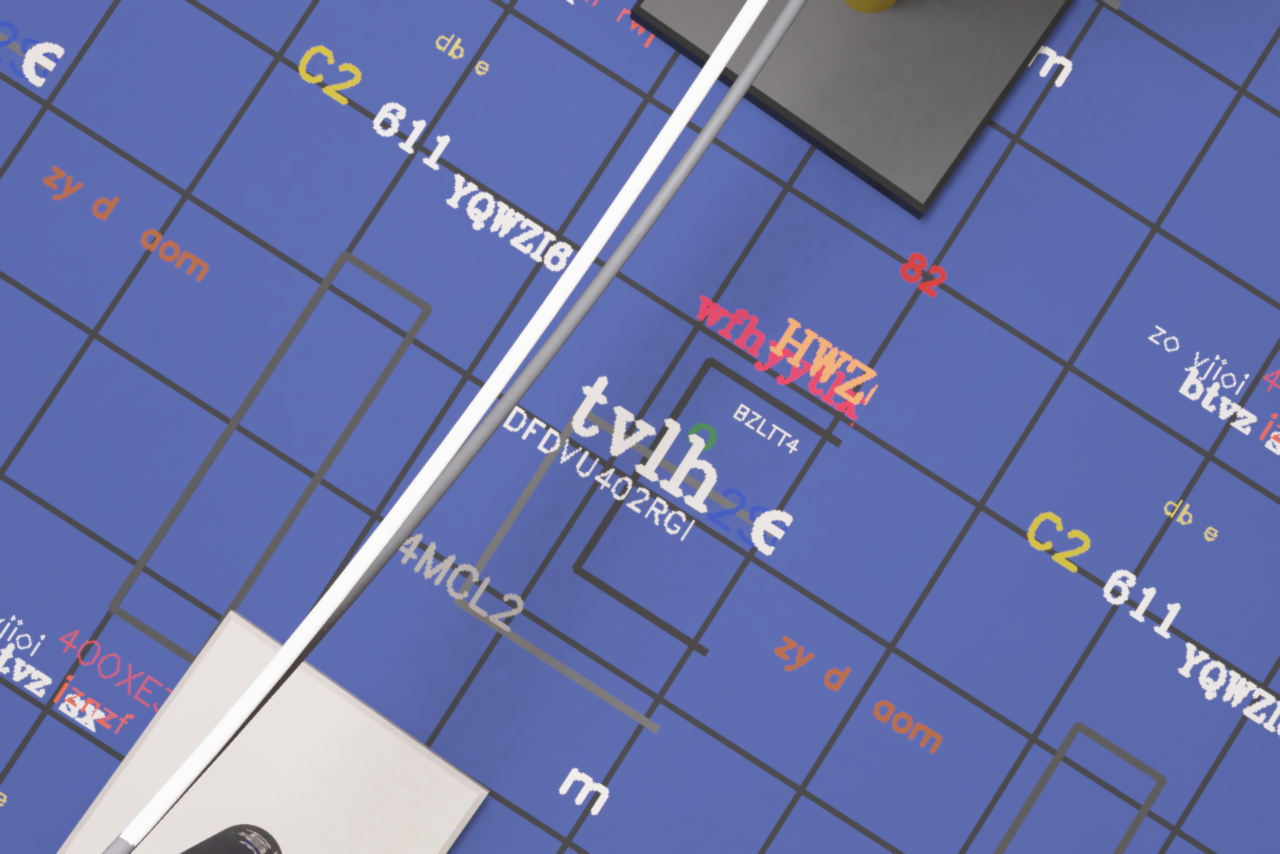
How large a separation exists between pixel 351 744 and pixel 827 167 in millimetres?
224

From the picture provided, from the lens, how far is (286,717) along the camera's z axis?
0.774m

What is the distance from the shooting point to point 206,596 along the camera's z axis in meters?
0.791

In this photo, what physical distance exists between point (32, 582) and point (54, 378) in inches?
2.41

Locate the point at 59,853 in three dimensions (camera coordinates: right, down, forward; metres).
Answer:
(-0.168, 0.123, 0.770)

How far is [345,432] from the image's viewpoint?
796 mm

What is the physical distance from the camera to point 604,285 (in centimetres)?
59.2

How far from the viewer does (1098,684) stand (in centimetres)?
79.5

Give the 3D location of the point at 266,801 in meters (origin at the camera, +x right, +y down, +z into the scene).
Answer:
(-0.108, 0.109, 0.772)

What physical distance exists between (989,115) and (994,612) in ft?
0.488

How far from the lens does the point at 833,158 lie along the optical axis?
80.2 cm

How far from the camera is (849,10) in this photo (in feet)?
2.608

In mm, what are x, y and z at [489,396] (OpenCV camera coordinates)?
(-29, -6, 513)

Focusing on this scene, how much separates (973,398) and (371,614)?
19.2cm

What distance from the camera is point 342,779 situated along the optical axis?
773mm

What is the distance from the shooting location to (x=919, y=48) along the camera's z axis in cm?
79.4

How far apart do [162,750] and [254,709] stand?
31.2 centimetres

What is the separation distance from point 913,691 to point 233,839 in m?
0.208
